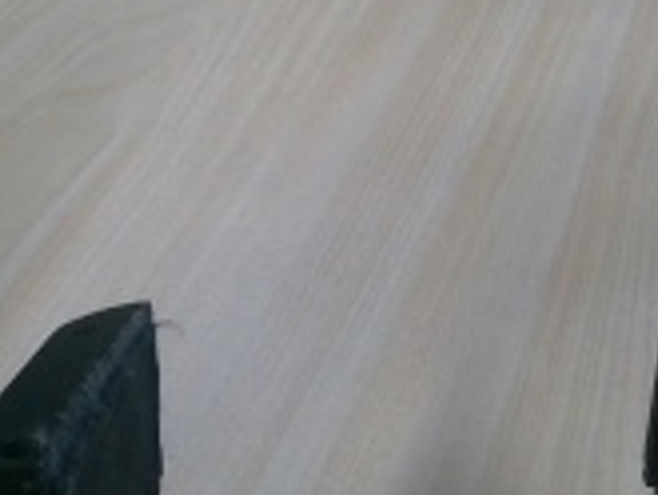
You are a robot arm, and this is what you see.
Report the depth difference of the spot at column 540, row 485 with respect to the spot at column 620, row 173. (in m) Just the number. -0.062
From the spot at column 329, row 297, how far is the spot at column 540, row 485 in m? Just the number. 0.065
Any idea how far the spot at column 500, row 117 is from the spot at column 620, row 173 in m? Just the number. 0.037
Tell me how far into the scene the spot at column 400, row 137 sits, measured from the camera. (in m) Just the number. 0.243
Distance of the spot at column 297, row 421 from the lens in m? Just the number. 0.183
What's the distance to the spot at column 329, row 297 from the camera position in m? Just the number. 0.205
